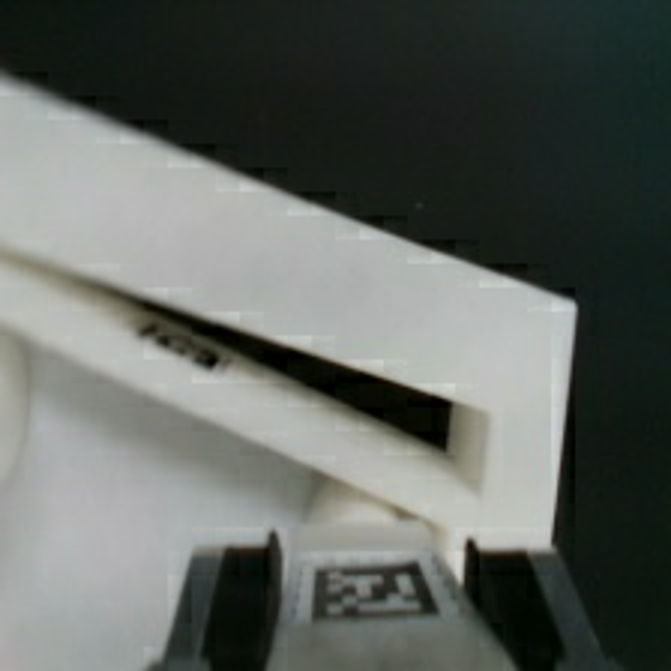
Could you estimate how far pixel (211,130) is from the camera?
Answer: Roughly 141mm
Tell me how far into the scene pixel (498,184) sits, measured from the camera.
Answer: Roughly 149mm
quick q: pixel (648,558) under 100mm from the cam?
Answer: No
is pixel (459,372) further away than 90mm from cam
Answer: Yes
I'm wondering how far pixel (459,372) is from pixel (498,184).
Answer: Roughly 47mm
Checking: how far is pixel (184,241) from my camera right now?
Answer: Roughly 114mm
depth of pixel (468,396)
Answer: Roughly 122mm
